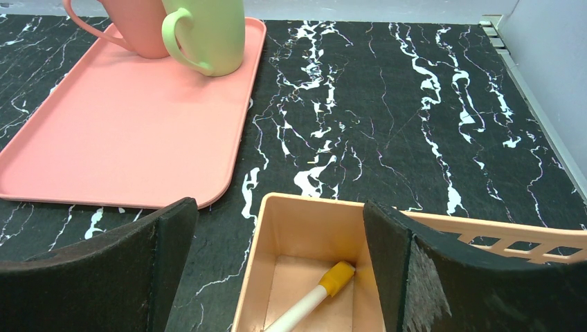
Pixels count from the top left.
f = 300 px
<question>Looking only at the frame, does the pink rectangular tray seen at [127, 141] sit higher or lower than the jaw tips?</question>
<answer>higher</answer>
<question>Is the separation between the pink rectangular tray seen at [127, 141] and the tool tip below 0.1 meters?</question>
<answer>no</answer>
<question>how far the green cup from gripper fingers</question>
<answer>0.233 meters</answer>
